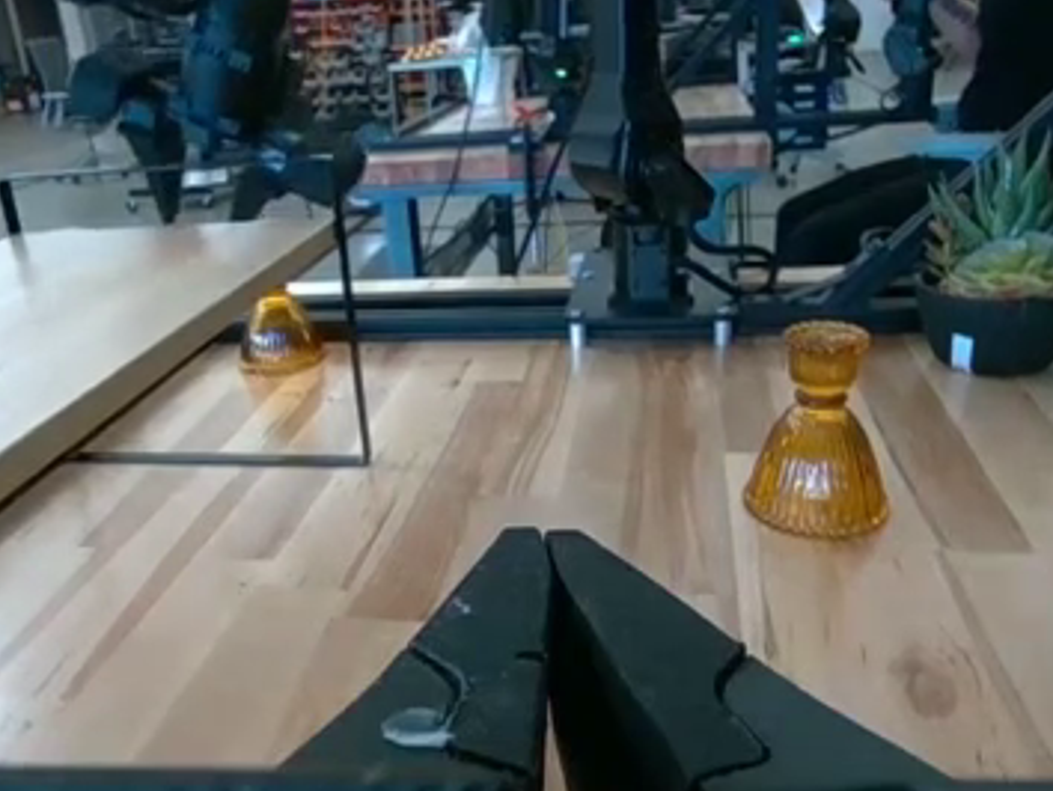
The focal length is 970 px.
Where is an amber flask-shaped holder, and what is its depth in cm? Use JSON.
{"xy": [813, 495], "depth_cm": 46.0}
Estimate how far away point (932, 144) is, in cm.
173.1
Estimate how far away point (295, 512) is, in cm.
52.7
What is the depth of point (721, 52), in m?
2.283
